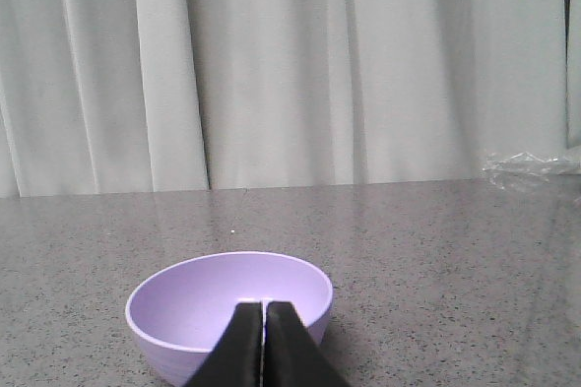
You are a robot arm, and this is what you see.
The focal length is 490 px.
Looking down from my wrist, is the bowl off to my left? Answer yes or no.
Yes

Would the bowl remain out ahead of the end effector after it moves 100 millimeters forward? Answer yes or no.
Yes

